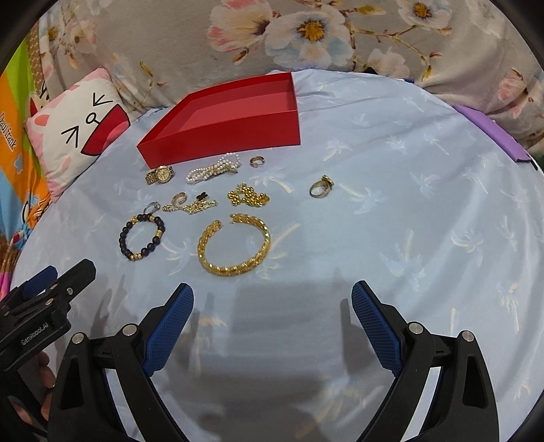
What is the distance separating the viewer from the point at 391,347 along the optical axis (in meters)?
0.063

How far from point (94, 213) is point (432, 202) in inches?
17.76

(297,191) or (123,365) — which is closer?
(123,365)

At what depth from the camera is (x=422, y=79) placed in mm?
355

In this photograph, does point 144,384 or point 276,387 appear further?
point 276,387

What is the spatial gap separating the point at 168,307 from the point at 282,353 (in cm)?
7.2

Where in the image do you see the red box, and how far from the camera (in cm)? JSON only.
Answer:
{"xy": [235, 126], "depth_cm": 23.3}

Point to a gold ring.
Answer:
(320, 187)

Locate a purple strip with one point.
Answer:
(490, 133)

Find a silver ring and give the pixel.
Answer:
(152, 206)

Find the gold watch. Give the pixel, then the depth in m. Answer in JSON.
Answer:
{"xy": [160, 175], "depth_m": 0.245}

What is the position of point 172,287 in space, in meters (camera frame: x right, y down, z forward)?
(-0.080, 0.047, 0.150)

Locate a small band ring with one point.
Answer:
[257, 162]

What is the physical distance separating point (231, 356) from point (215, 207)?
5.45 inches

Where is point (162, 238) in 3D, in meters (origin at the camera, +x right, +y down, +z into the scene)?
(-0.109, 0.010, 0.187)

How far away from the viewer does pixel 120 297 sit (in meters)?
0.148

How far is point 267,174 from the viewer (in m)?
0.224

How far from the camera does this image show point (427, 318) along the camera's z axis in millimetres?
104

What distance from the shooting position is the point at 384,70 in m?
0.390

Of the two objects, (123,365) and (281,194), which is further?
(281,194)

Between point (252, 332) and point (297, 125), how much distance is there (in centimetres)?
22.4

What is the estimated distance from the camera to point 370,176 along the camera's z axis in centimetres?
19.9

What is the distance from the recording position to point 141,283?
156mm
